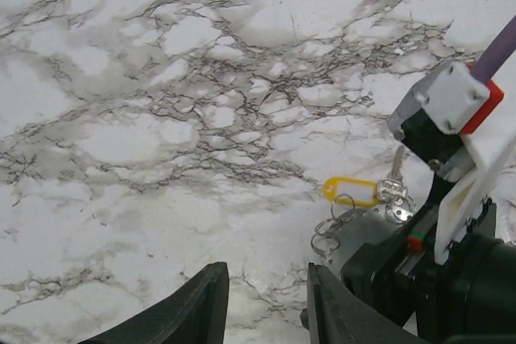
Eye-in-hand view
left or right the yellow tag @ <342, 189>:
Right.
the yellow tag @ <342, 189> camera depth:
32.9 centimetres.
